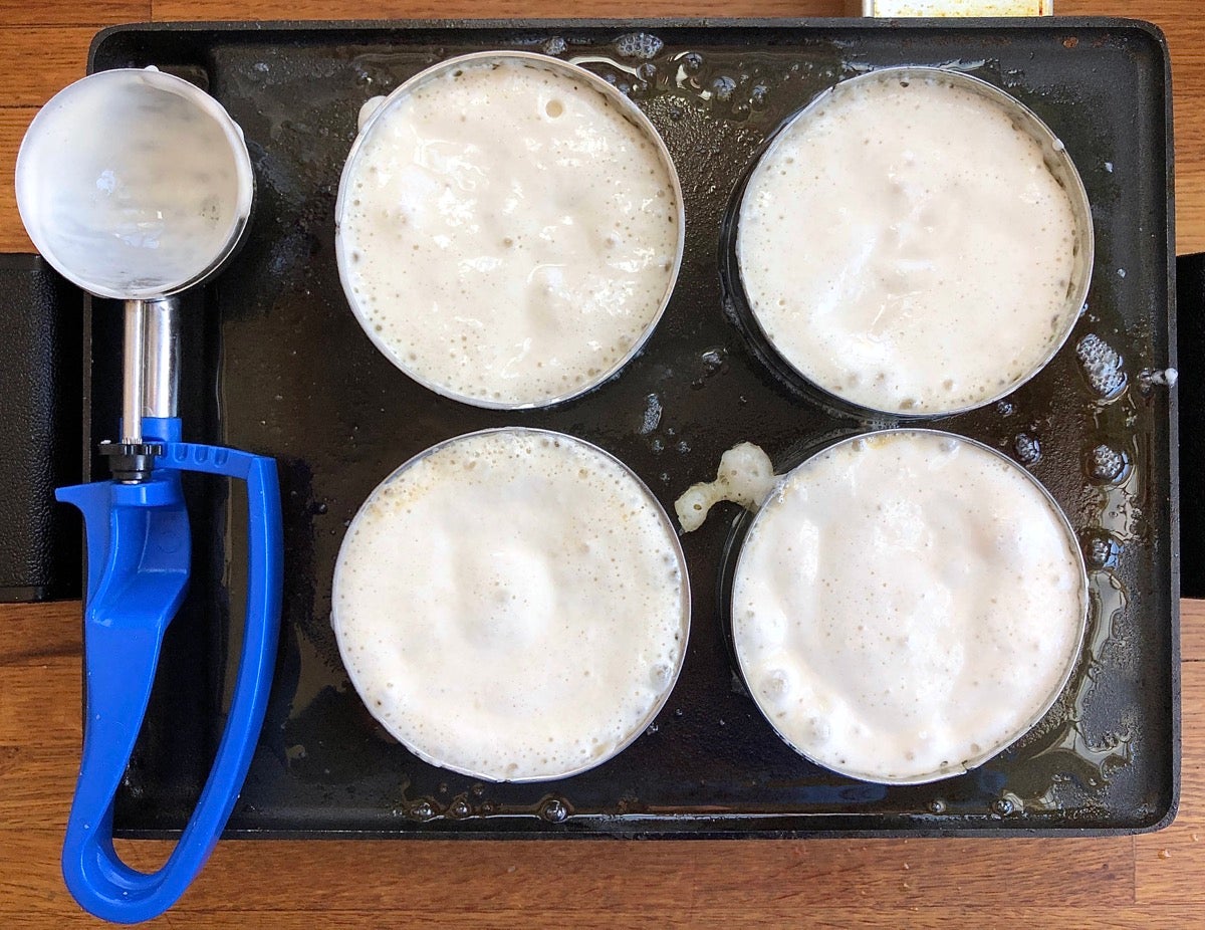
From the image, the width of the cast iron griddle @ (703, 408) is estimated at eleven inches.
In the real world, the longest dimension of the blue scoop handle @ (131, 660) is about five inches.
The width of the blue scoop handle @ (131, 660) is two inches.
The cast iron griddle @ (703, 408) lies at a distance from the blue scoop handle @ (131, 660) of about six inches.
